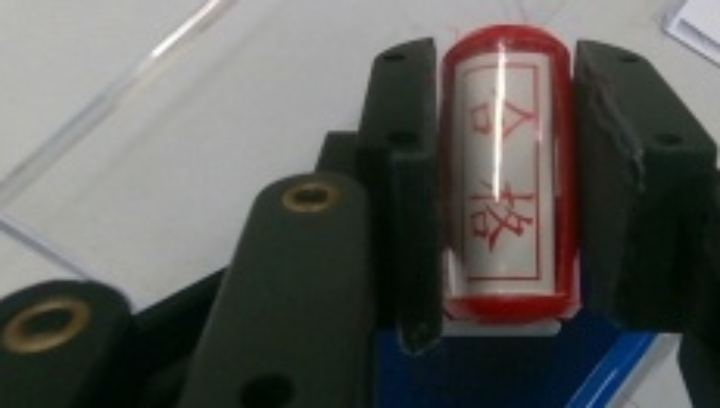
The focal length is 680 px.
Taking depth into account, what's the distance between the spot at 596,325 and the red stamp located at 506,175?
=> roughly 10.0cm
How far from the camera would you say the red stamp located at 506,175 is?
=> It's roughly 10.2cm from the lens.
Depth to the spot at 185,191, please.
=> It's 24.0cm away.
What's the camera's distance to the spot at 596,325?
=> The camera is 18.3cm from the spot at 596,325.
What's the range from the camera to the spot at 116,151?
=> The camera is 25.0cm from the spot at 116,151.
